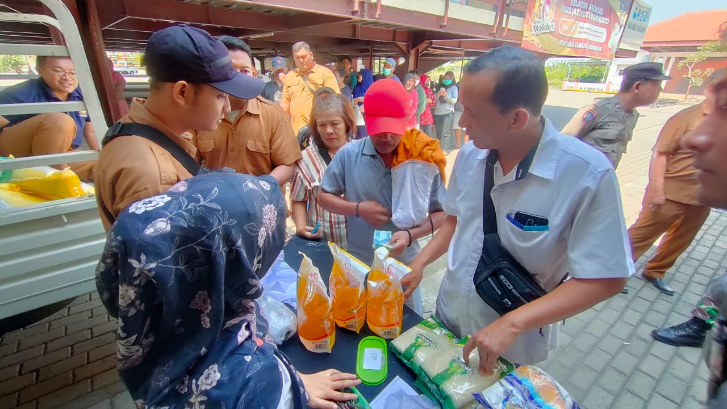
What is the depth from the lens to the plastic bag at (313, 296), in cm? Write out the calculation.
Edge pixels: (310, 258), (309, 351)
Physical size across the view ≈ 32.2 cm
Apparent size = √((310 − 309)² + (351 − 258)²) = 93 px
Focal length ≈ 330 px
Distance = focal length × physical size / apparent size = 330 × 32.2 / 93 = 114.3 cm
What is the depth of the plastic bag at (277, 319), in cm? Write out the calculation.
Edge pixels: (262, 294), (282, 343)
Physical size across the view ≈ 20.4 cm
Apparent size = √((282 − 262)² + (343 − 294)²) = 53 px
Distance = focal length × physical size / apparent size = 330 × 20.4 / 53 = 127.0 cm
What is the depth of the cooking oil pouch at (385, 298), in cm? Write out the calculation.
Edge pixels: (387, 246), (374, 333)
Physical size across the view ≈ 32.8 cm
Apparent size = √((387 − 374)² + (333 − 246)²) = 88 px
Distance = focal length × physical size / apparent size = 330 × 32.8 / 88 = 123.0 cm
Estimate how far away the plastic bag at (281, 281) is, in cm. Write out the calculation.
Edge pixels: (282, 250), (282, 303)
Physical size across the view ≈ 24.1 cm
Apparent size = 303 − 250 = 53 px
Distance = focal length × physical size / apparent size = 330 × 24.1 / 53 = 150.1 cm
